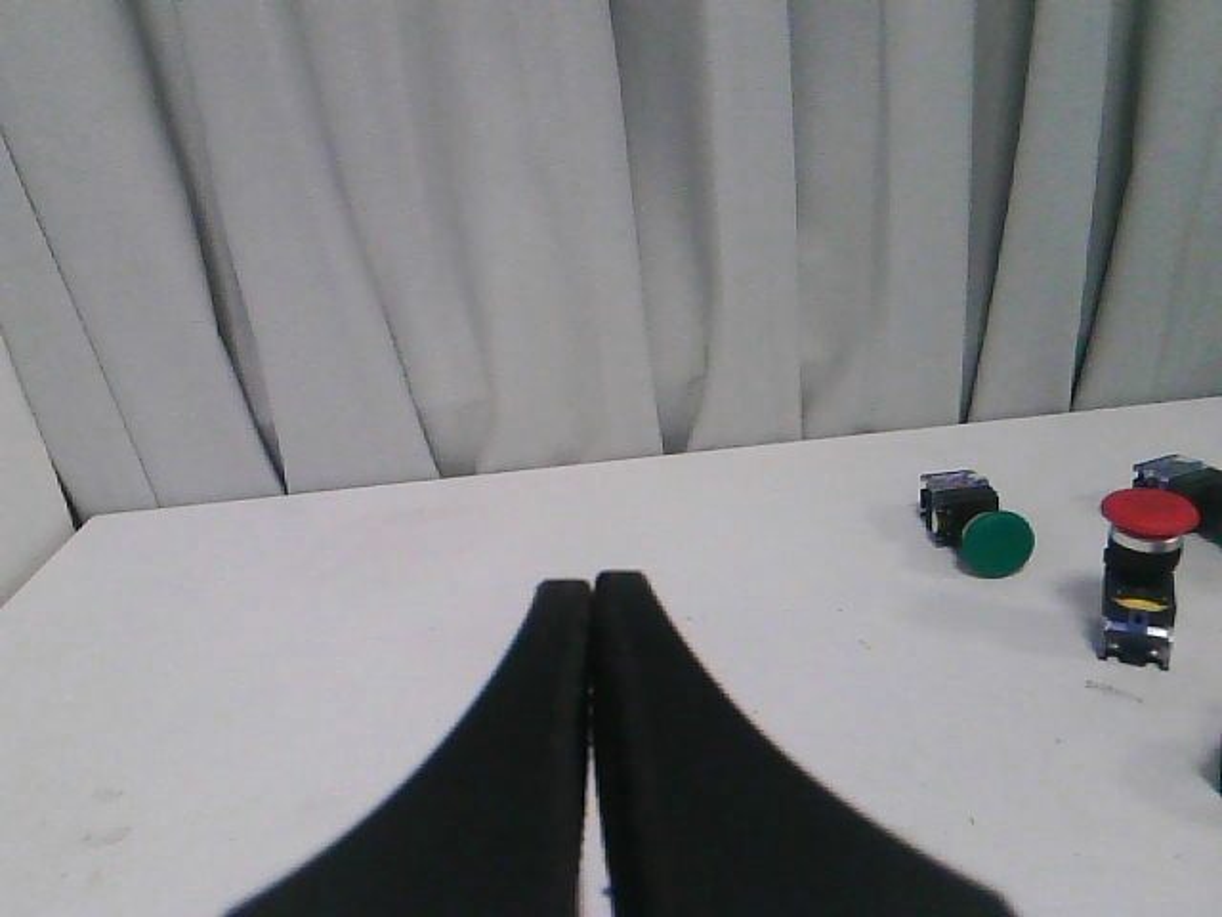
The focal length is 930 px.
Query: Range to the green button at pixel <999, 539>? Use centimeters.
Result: It's about 49.7 centimeters away.
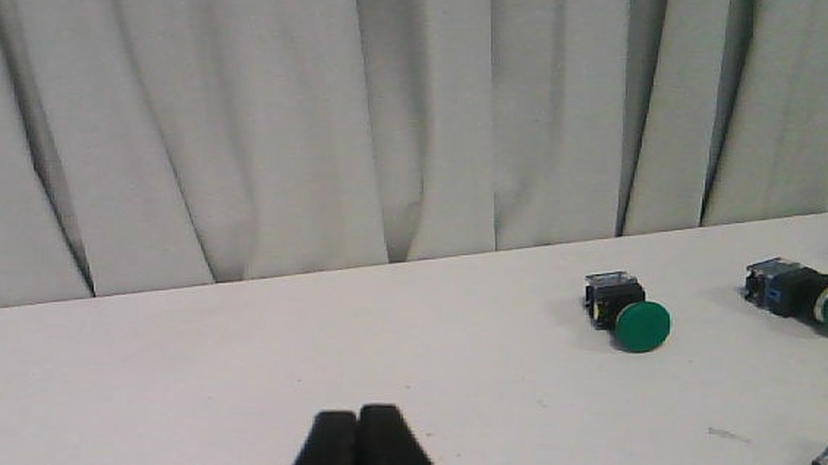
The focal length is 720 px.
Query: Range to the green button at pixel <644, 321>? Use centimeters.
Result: It's about 50.4 centimeters away.
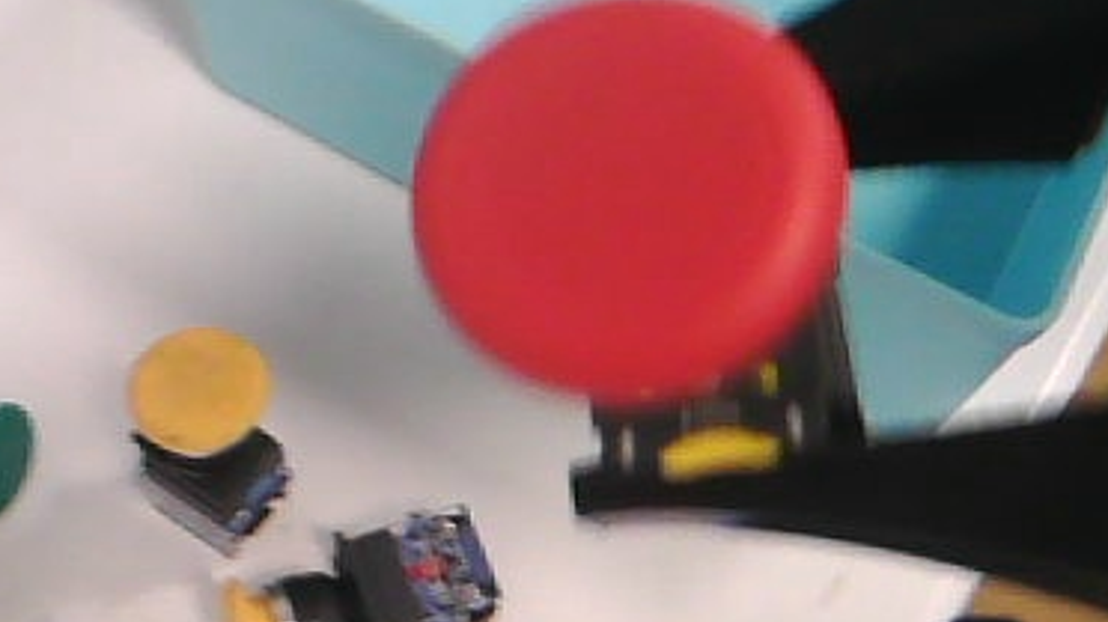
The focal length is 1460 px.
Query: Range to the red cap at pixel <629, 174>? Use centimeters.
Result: It's about 14.9 centimeters away.
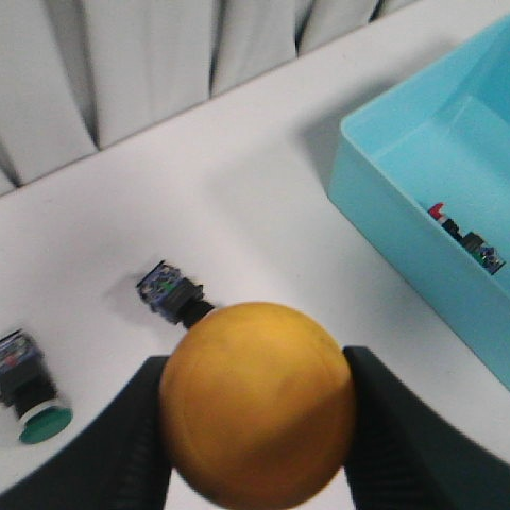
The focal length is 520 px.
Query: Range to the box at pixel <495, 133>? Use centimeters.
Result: It's about 54.4 centimeters away.
